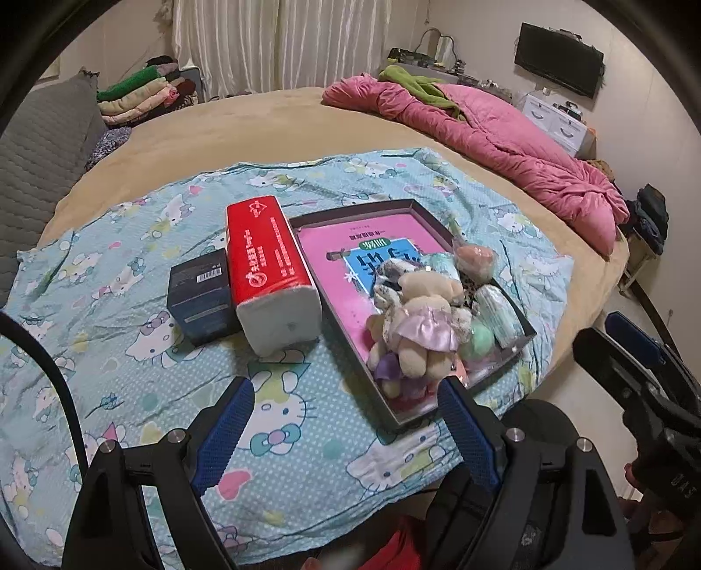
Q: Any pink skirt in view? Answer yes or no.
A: Yes
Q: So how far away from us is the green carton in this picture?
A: Can't see any green carton
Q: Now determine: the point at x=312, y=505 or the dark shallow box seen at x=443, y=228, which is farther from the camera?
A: The dark shallow box seen at x=443, y=228
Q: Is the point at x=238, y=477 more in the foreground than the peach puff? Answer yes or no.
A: Yes
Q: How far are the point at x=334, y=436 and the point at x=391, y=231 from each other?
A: About 31.1 cm
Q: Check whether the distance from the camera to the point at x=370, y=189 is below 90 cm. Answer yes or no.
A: Yes
